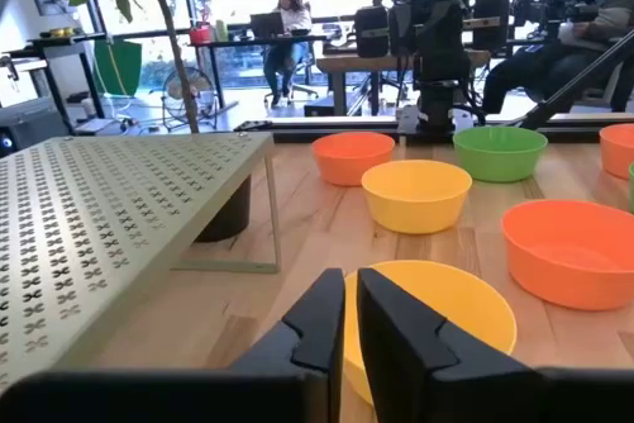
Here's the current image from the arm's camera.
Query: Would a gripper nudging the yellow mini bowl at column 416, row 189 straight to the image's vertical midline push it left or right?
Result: left
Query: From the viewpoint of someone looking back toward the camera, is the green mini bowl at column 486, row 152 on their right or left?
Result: left
